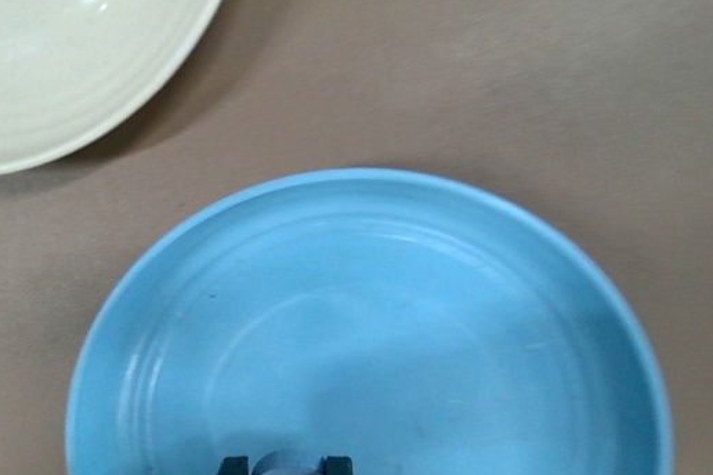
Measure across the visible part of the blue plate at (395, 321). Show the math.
Physical size ~ 18.5 cm
Edges: (90, 334), (667, 416)
Apparent size = sqrt((667 - 90)**2 + (416 - 334)**2) = 583 px
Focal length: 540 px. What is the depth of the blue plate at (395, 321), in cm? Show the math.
Depth = focal length * physical size / apparent size = 540 * 18.5 / 583 = 17.1 cm
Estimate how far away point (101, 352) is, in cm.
17.7
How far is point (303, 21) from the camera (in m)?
0.176
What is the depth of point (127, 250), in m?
0.196
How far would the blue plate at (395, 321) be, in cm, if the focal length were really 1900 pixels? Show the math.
Depth = focal length * physical size / apparent size = 1900 * 18.5 / 583 = 60.3 cm
